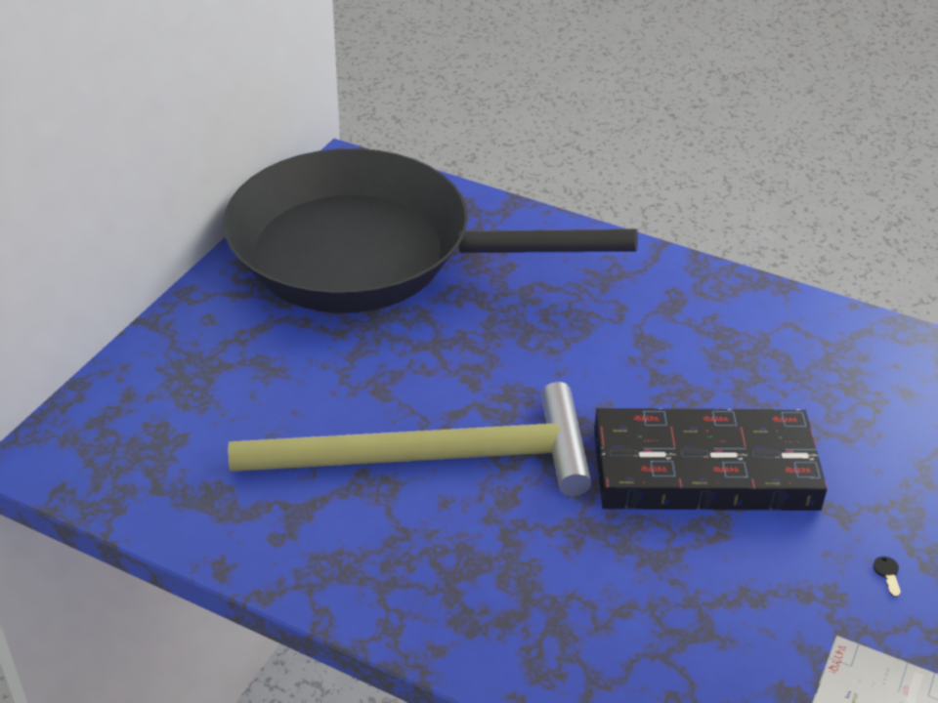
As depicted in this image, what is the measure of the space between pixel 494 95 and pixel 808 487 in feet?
6.401

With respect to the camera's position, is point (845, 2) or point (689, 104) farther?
point (845, 2)

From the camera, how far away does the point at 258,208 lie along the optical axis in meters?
1.385

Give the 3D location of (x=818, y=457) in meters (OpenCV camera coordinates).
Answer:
(0.289, 0.088, 1.126)

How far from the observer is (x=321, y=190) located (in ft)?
4.687

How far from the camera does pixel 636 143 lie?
109.91 inches

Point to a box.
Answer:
(707, 459)

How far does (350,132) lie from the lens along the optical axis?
280.4 cm

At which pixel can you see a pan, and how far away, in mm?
(369, 229), 1390 mm

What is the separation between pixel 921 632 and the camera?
1.029 metres

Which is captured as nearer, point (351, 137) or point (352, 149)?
point (352, 149)

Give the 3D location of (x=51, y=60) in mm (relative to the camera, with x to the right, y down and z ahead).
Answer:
(-327, -229, 1066)

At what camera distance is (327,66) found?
4.792ft

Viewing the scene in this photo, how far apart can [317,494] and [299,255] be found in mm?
320

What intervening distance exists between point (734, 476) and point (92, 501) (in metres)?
0.524

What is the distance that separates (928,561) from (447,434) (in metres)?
0.400

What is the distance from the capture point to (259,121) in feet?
4.500

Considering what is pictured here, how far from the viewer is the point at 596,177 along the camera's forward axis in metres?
2.697

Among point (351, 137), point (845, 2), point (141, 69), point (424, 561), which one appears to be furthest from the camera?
point (845, 2)
